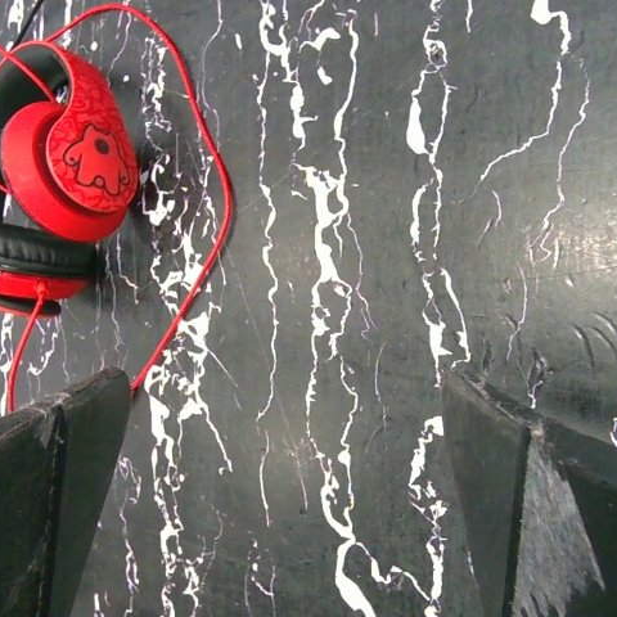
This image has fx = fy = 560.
Turned upside down, would this picture show the red headphones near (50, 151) on the gripper's left?
a. yes
b. no
b
If you rotated this photo by 180 degrees, would the red headphones be the higher of the two, compared with the dark ear cup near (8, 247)?
a. yes
b. no
b
If a printed copy of the photo were rotated by 180 degrees once, where would the dark ear cup be, left or right?
a. right
b. left
a
Which half, top or bottom, does the dark ear cup occupy after the frame is given a three-quarter turn anticlockwise?
a. bottom
b. top
b
If you ran np.fliplr on the photo, which side would the red headphones appear on, left or right?
a. left
b. right
b
